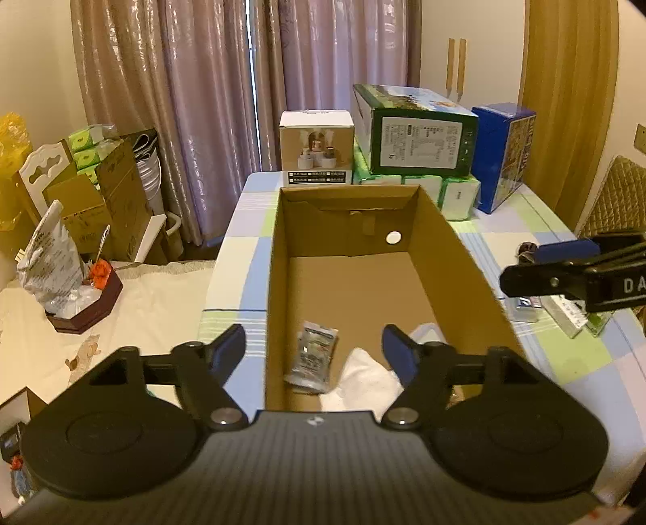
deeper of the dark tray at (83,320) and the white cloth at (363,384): The dark tray.
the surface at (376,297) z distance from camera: 44 cm.
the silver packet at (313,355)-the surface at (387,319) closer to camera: The silver packet at (313,355).
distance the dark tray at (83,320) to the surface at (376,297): 85 cm.
